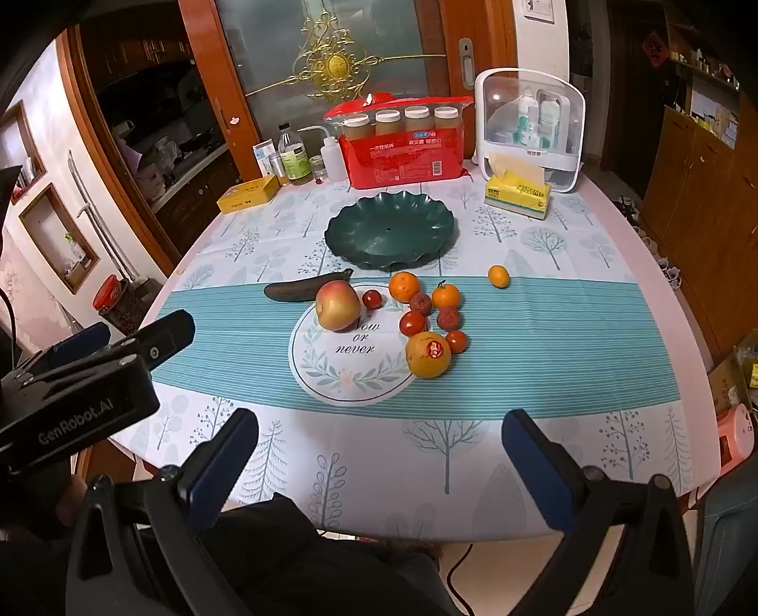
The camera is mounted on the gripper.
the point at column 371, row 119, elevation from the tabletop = 17.8 centimetres
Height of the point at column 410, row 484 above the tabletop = 0.0 centimetres
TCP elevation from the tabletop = 19.5 centimetres
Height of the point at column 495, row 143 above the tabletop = 11.4 centimetres
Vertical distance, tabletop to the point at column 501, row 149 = 10.3 centimetres
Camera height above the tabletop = 31.9 centimetres
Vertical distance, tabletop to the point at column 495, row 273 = 2.2 centimetres
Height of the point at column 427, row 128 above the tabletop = 14.3 centimetres
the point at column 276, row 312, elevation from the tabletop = 0.0 centimetres
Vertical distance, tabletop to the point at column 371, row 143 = 12.5 centimetres
